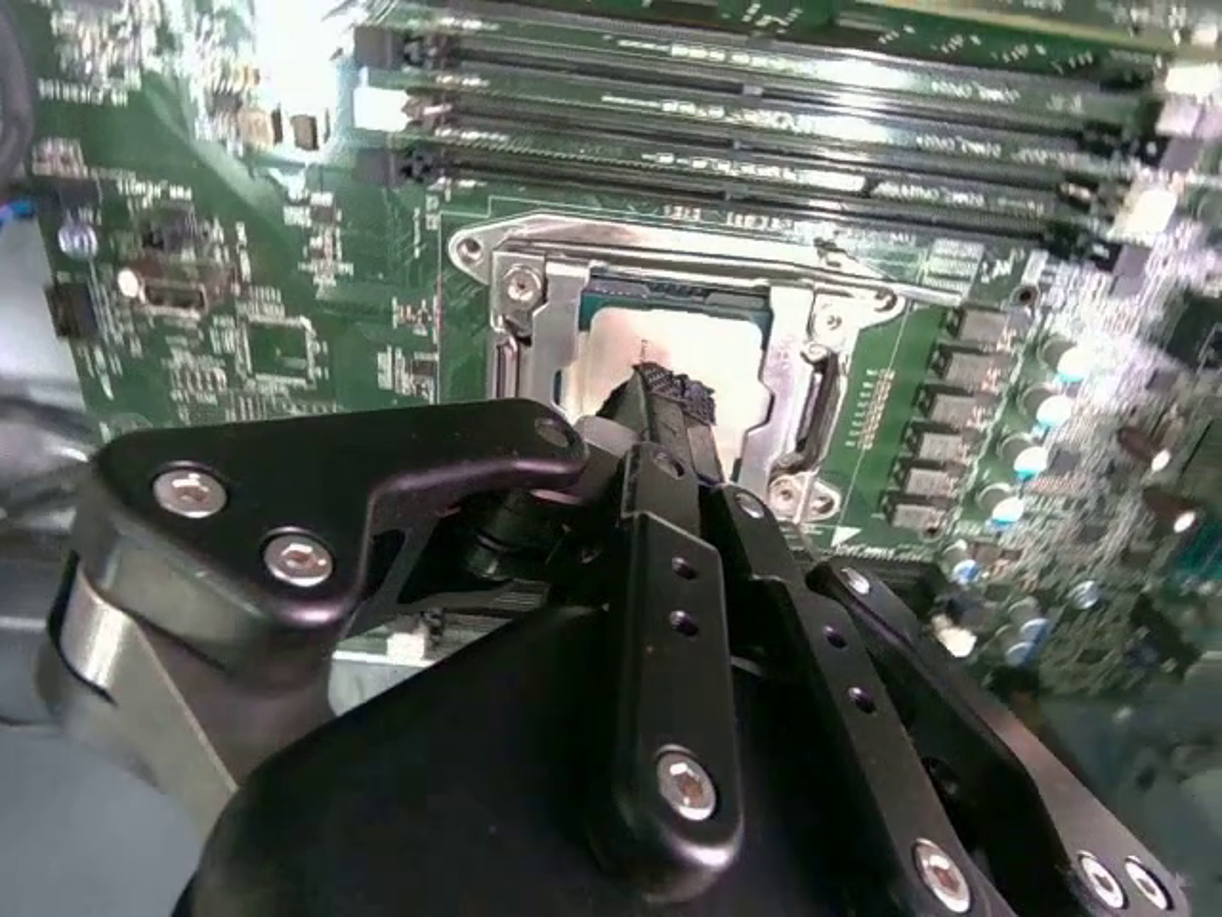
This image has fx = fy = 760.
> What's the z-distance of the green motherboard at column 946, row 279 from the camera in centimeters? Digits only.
16.9
